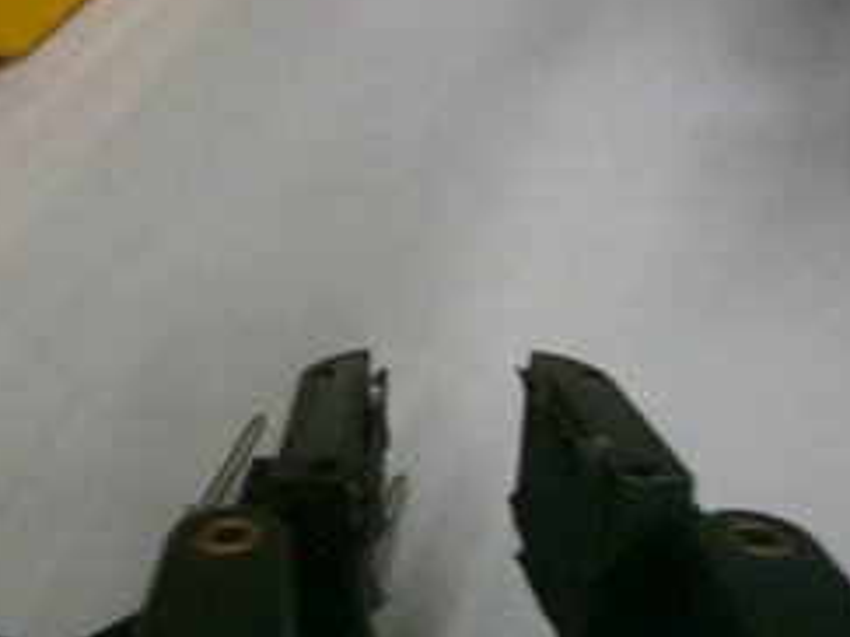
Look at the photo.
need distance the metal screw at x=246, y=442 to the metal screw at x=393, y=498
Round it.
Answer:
3cm
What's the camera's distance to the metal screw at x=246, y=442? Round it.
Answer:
14cm
